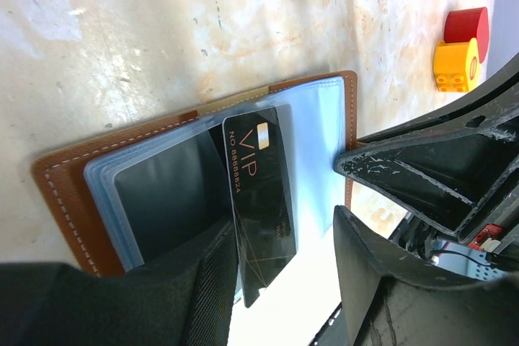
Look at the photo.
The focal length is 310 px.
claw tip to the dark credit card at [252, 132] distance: 4.3 cm
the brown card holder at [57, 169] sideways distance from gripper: left: 7.0 cm
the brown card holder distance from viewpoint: 9.4 cm
